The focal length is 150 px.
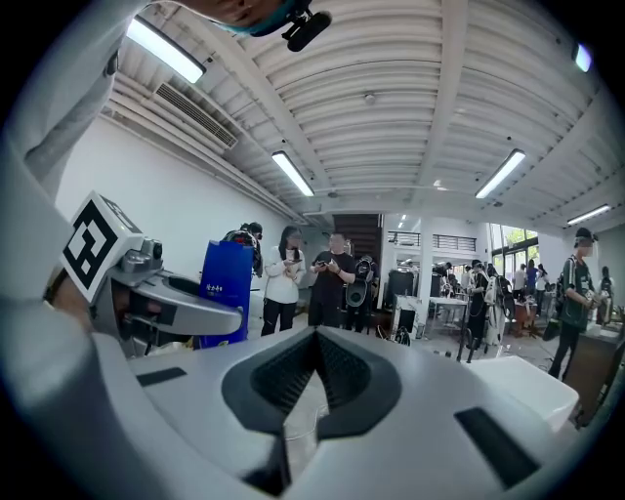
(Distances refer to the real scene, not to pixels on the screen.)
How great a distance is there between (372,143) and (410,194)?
1.681 meters

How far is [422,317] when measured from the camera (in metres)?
2.464

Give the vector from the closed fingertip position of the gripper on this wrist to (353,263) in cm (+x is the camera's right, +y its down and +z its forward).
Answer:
(45.6, 7.2, 160.5)

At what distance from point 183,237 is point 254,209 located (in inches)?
68.78

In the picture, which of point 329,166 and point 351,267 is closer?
point 351,267

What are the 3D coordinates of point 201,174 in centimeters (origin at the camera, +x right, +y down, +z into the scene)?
(-200.7, -138.8, 203.4)

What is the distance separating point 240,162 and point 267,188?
1.033 meters

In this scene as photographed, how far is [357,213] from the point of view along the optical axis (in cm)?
371.1

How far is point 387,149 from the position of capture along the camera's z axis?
1779 millimetres

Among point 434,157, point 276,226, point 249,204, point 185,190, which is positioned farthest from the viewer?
point 276,226

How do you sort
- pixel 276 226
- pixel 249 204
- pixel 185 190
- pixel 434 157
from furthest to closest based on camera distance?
pixel 276 226
pixel 249 204
pixel 185 190
pixel 434 157

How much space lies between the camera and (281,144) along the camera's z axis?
1.952 metres

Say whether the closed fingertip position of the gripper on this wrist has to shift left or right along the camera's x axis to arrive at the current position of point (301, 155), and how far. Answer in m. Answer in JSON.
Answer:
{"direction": "left", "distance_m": 0.227}

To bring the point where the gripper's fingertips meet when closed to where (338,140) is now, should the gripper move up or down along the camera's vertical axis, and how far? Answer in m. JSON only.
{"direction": "up", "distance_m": 1.665}

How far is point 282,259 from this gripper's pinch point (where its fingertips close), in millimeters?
1505

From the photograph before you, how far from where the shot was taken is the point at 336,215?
166.70 inches

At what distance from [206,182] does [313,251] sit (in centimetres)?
356.1

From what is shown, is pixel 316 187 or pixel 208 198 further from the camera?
pixel 316 187

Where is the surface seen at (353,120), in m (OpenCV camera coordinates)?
(0.467, -1.637, 1.427)

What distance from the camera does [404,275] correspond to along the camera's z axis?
311.0cm

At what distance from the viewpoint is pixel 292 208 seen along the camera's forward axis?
420.2 cm

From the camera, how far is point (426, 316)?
2491 millimetres

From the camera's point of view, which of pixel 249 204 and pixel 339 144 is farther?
pixel 249 204

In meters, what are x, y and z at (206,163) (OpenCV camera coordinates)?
(-1.905, -1.565, 1.995)

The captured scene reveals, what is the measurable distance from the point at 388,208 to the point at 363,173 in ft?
3.853

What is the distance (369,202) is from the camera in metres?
3.362

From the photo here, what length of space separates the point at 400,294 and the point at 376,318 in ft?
2.614
